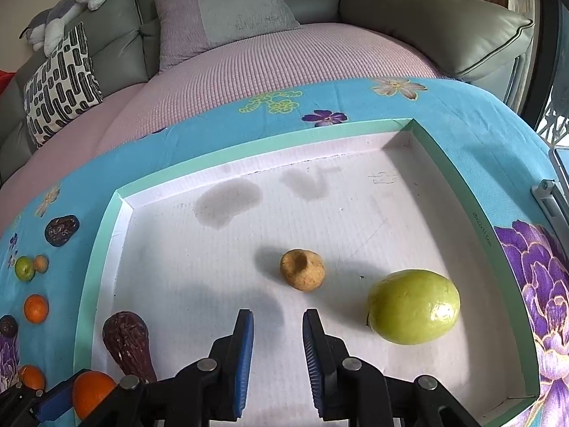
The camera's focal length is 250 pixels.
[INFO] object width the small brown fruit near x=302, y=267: 1.0 inches
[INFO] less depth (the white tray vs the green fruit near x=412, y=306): The green fruit
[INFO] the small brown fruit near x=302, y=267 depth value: 5.6 inches
